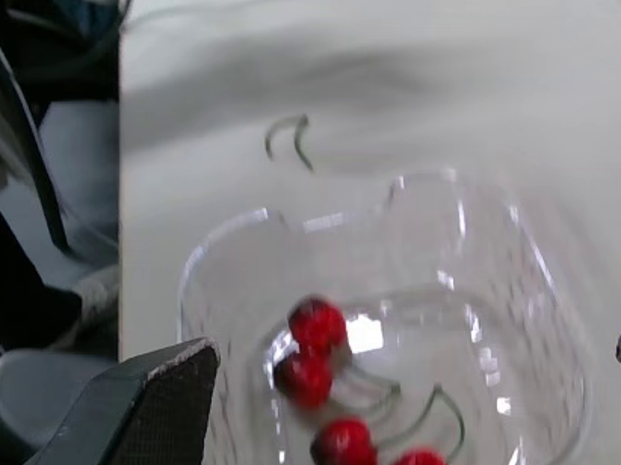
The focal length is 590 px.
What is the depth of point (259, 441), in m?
0.30
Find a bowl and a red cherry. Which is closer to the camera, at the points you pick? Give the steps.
Bowl: pixel (435, 275), depth ≈ 33.7 cm
Red cherry: pixel (342, 450), depth ≈ 27.4 cm
Comparison: 27.4 < 33.7
Closer: red cherry
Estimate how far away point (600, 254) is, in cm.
32.9
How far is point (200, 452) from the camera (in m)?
0.09
